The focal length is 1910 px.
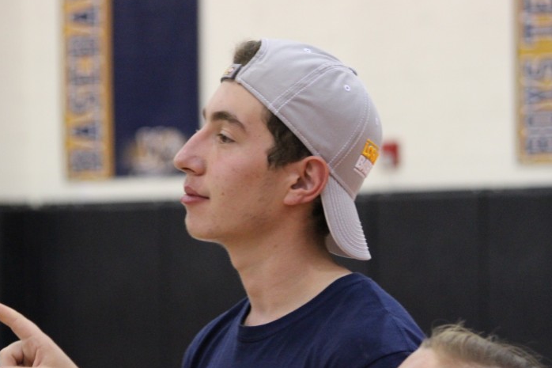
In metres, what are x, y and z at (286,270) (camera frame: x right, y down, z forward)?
(0.02, 0.15, 3.41)

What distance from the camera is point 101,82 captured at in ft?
40.4

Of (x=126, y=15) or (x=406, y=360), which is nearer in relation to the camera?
(x=406, y=360)

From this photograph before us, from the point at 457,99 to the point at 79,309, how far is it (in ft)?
10.0

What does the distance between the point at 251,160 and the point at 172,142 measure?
28.1 feet

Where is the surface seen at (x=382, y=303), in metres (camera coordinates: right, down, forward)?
(0.17, 0.20, 3.15)

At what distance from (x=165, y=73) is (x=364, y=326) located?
9.03m

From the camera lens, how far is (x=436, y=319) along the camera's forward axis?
10.3m

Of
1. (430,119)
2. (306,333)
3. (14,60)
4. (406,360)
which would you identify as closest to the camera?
(406,360)

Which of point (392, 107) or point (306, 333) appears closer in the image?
point (306, 333)

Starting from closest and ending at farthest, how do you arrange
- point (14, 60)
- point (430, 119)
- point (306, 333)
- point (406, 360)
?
point (406, 360) < point (306, 333) < point (430, 119) < point (14, 60)

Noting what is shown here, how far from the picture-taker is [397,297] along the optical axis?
10483 mm

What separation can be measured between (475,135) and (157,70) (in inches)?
97.7

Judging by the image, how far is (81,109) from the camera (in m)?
12.4

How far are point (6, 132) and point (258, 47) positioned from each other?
918 centimetres

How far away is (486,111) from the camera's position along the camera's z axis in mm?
10373

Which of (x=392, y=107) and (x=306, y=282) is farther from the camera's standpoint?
(x=392, y=107)

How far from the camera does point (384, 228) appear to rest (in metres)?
10.5

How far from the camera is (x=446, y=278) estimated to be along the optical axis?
10312mm

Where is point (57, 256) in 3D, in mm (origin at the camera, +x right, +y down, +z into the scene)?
(-1411, 470, 12352)

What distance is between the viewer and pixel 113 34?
1227 centimetres

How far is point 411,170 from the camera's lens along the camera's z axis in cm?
1070

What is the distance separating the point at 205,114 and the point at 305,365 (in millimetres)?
672
